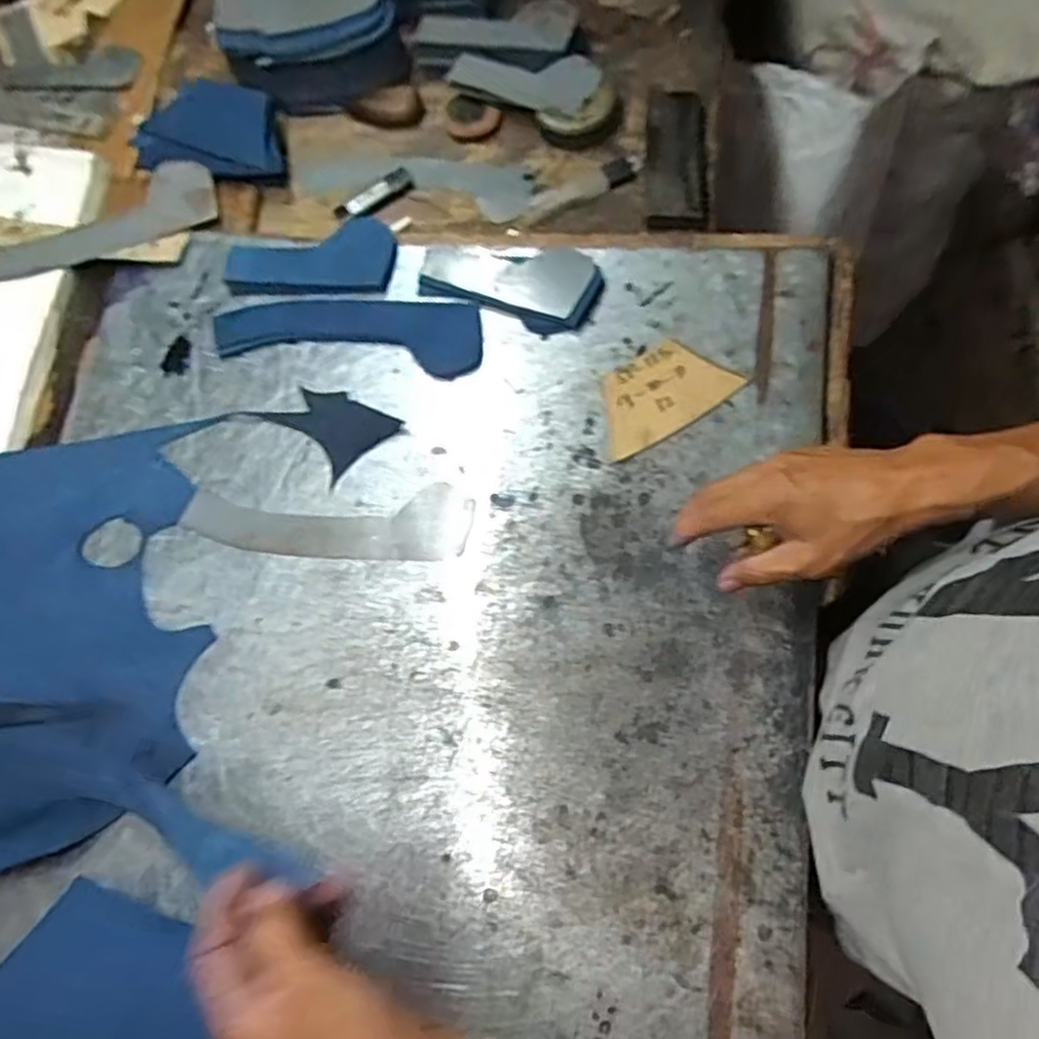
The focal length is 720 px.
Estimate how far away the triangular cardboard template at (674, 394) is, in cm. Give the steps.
Edge pixels: (609, 461), (742, 376)
Physical size ≈ 12.8 cm
Apparent size = √((742 - 609)² + (461 - 376)²) = 158 px
Distance = focal length × physical size / apparent size = 720 × 12.8 / 158 = 58.3 cm
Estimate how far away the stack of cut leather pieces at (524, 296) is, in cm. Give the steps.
Edge pixels: (419, 291), (603, 291)
Physical size ≈ 15.8 cm
Apparent size = 603 - 419 = 184 px
Distance = focal length × physical size / apparent size = 720 × 15.8 / 184 = 61.8 cm
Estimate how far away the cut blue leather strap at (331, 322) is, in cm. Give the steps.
Edge pixels: (213, 330), (483, 343)
Physical size ≈ 23.1 cm
Apparent size = √((483 - 213)² + (343 - 330)²) = 270 px
Distance = focal length × physical size / apparent size = 720 × 23.1 / 270 = 61.6 cm
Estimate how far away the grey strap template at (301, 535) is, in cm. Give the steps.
Edge pixels: (180, 522), (473, 510)
Physical size ≈ 23.5 cm
Apparent size = √((473 - 180)² + (522 - 510)²) = 293 px
Distance = focal length × physical size / apparent size = 720 × 23.5 / 293 = 57.7 cm
